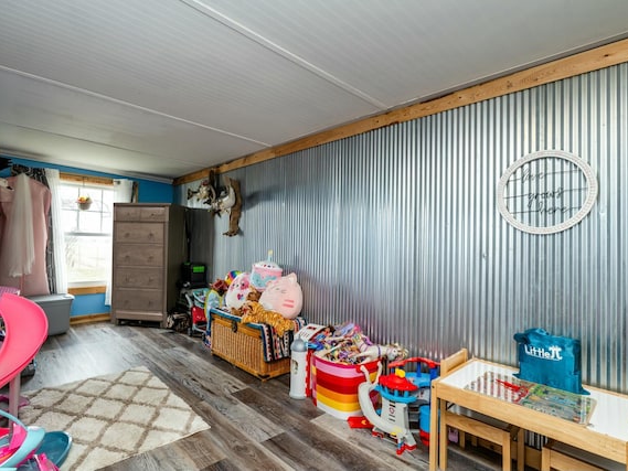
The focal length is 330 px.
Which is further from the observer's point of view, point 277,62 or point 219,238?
point 219,238

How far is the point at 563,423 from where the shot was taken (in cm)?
146

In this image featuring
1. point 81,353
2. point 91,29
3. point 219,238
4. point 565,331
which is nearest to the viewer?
point 91,29

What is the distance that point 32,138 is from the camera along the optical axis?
3518 millimetres

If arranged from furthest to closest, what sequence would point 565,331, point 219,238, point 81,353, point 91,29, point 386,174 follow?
point 219,238, point 81,353, point 386,174, point 565,331, point 91,29

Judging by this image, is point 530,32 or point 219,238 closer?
point 530,32

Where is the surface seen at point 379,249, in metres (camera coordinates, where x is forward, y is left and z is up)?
(2.82, -0.55, -0.12)

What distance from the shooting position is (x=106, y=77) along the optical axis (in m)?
2.16

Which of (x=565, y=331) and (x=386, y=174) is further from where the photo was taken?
(x=386, y=174)

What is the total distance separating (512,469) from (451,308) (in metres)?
0.97

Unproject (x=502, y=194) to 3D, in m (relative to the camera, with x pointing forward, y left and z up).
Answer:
(2.15, -1.21, 0.26)

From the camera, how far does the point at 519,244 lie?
2.11 m

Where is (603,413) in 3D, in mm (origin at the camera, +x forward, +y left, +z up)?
(1558, -1319, -814)

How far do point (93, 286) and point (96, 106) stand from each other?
3.45 meters

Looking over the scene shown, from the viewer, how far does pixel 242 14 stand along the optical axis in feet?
5.15

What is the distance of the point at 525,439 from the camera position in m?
2.05

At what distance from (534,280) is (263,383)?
7.56ft

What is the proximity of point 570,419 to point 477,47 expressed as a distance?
191 cm

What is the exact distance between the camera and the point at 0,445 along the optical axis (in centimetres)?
165

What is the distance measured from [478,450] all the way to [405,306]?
3.29 feet

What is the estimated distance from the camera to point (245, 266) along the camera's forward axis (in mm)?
4262

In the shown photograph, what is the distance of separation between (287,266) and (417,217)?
5.34 feet

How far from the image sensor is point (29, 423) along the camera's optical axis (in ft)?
7.11
